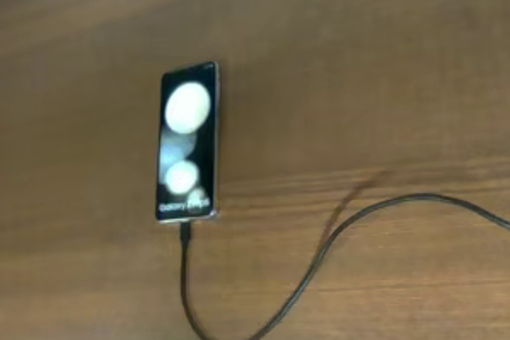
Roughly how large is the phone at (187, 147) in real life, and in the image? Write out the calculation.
Actual size: about 16.8 cm
Edges: (185, 222), (190, 66)
Size in the image = sqrt((190 - 185)^2 + (222 - 66)^2) = 156 px
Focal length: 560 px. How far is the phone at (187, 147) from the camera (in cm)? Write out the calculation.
Distance = focal length * actual size / size in the image = 560 * 16.8 / 156 = 60.3 cm
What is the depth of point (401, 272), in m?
0.454
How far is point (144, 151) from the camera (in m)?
0.600
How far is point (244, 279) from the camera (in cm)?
51.2
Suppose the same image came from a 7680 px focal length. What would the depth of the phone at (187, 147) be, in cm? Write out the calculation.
Distance = focal length * actual size / size in the image = 7680 * 16.8 / 156 = 827.1 cm
